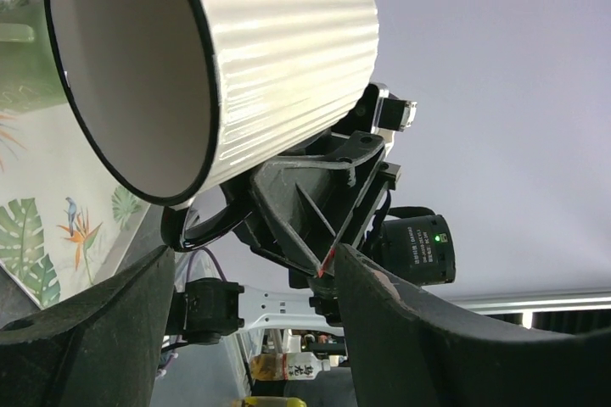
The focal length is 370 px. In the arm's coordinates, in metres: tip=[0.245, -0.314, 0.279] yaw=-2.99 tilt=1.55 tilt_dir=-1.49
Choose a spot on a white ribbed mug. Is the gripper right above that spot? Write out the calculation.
White ribbed mug: at (257, 89)
Where the gripper would land: (198, 257)
Error right in the picture ≈ -0.067 m, after correcting for the viewing angle (in raw pixels, the point is right of the landing spot)
Error up in the picture ≈ 0.010 m
Picture right, in the arm's axes = (cos(yaw), sin(yaw)) = (cos(-2.99), sin(-2.99)) = (-0.989, -0.151)
Picture up, in the arm's axes = (-sin(yaw), cos(yaw)) = (0.151, -0.989)
Move = error right × picture right + error up × picture up = -0.067 × (-0.989, -0.151) + 0.010 × (0.151, -0.989) = (0.068, 0.000) m
New position = tip + move = (0.245, -0.314) + (0.068, 0.000) = (0.313, -0.314) m
Distance to move = √(0.068² + 0.000²) = 0.068 m
Lined up (within 0.02 m)? 0.068 ≥ 0.02, so no
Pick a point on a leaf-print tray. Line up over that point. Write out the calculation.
Leaf-print tray: at (12, 170)
Where the gripper would land: (198, 257)
Error right in the picture ≈ 0.069 m, after correcting for the viewing angle (in raw pixels, the point is left of the landing spot)
Error up in the picture ≈ 0.160 m
Picture right, in the arm's axes = (cos(yaw), sin(yaw)) = (cos(-2.99), sin(-2.99)) = (-0.989, -0.151)
Picture up, in the arm's axes = (-sin(yaw), cos(yaw)) = (0.151, -0.989)
Move = error right × picture right + error up × picture up = 0.069 × (-0.989, -0.151) + 0.160 × (0.151, -0.989) = (-0.044, -0.169) m
New position = tip + move = (0.245, -0.314) + (-0.044, -0.169) = (0.201, -0.483) m
Distance to move = √((-0.044)² + (-0.169)²) = 0.175 m
Lined up already (within 0.02 m)? 0.175 ≥ 0.02, so no
